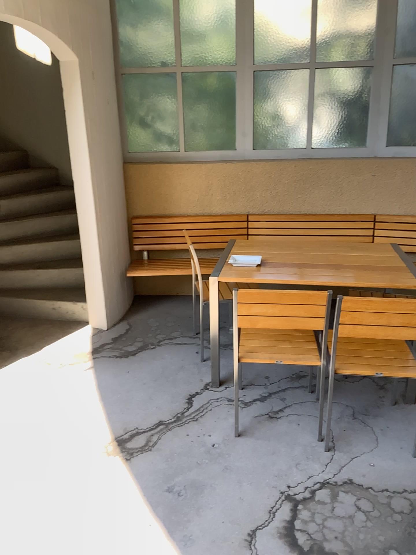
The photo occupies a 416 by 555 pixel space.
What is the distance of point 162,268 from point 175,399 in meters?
1.39

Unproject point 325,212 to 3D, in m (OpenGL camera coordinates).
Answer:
(1.04, 0.52, -4.08)

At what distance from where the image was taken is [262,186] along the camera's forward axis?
412 cm

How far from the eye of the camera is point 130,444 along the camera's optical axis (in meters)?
2.40

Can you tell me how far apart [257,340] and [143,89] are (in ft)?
8.94

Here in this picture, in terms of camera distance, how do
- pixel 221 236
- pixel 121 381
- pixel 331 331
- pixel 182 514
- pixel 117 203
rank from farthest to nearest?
1. pixel 221 236
2. pixel 117 203
3. pixel 121 381
4. pixel 331 331
5. pixel 182 514

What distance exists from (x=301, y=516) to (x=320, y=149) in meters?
3.08

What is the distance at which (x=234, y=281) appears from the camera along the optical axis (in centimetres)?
231

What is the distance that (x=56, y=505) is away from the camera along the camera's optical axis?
203cm

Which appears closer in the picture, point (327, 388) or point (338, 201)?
point (327, 388)

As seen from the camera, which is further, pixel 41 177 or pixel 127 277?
pixel 41 177

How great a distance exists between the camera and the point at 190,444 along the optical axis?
7.83ft

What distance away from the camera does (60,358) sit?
329cm

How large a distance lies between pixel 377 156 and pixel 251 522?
314cm

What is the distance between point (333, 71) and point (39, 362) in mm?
3304

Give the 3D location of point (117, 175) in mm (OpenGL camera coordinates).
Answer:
(-738, 785, -3785)

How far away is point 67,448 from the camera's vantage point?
237cm

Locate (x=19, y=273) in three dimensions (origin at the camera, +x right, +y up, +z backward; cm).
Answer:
(-169, -2, -417)

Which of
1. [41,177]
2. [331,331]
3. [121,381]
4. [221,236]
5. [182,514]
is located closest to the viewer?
[182,514]

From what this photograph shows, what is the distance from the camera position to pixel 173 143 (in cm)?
421

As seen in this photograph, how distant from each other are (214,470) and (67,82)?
2.62 m

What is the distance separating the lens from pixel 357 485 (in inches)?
82.4

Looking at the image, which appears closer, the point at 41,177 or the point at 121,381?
the point at 121,381
